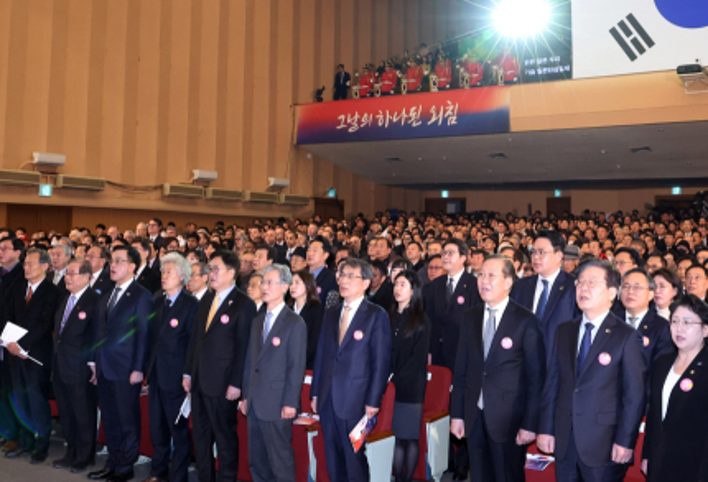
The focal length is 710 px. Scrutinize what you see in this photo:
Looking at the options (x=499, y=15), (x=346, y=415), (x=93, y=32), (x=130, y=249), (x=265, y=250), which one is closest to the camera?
(x=346, y=415)

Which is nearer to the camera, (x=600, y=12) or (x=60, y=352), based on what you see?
(x=60, y=352)

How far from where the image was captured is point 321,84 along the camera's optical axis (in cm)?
1820

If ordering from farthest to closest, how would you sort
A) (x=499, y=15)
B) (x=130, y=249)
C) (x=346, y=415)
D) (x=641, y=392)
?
(x=499, y=15), (x=130, y=249), (x=346, y=415), (x=641, y=392)

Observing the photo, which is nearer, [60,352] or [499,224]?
[60,352]

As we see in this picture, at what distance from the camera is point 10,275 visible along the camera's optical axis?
18.5 feet

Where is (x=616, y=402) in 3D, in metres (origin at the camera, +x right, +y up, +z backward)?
(1.13, -0.69, -3.01)

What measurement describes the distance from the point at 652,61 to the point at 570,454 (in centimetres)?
971

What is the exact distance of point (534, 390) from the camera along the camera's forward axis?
130 inches

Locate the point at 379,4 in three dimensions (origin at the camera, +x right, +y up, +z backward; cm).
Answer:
(73, 670, -1982)

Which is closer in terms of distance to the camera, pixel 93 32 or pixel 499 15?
pixel 93 32

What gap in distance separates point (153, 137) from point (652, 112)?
975cm

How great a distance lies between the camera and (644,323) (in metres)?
3.92

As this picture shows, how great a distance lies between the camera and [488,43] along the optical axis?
1479cm

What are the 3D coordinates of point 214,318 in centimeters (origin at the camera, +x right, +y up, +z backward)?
(-86, -48, -444)

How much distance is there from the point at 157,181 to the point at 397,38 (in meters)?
8.90

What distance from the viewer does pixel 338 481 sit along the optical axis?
399cm

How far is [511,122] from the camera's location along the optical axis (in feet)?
44.5

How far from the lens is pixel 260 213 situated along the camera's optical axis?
1686 cm

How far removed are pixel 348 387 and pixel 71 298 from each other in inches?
94.3

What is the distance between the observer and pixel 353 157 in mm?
17357

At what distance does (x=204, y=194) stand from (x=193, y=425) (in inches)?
457

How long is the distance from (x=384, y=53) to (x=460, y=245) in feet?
51.2
